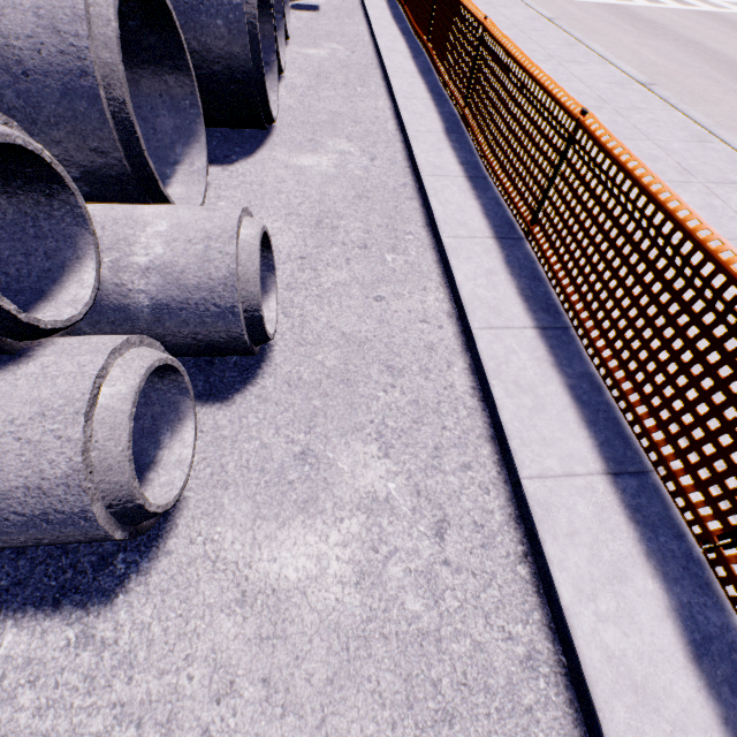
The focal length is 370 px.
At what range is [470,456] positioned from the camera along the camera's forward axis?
252cm

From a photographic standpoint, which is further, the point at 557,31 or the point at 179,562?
the point at 557,31

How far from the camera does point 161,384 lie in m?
2.28

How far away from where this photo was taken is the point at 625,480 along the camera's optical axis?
233 cm

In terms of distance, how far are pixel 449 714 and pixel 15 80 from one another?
14.5ft

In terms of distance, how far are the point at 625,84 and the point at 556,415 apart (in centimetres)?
826

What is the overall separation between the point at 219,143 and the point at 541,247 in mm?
4348

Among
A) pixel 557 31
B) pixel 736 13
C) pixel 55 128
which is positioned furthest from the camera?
pixel 736 13

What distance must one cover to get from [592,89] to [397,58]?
371 cm

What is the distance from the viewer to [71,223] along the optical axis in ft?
6.57

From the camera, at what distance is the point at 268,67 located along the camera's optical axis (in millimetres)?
5641

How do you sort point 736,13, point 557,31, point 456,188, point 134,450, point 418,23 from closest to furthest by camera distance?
point 134,450, point 456,188, point 418,23, point 557,31, point 736,13

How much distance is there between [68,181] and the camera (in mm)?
1865

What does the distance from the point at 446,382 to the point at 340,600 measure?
163 centimetres

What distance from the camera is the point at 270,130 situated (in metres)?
5.28

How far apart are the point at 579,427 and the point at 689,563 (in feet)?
2.95

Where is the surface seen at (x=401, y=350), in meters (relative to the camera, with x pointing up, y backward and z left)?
(0.15, -3.03, -0.27)

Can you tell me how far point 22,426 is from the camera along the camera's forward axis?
148 cm

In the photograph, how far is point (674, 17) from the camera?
12.8 metres

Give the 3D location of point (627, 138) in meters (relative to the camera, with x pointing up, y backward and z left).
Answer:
(3.47, -5.57, -3.91)

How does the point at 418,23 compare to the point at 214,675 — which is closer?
the point at 214,675

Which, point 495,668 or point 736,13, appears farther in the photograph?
point 736,13

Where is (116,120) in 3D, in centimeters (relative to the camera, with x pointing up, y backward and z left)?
(174, -258, 176)
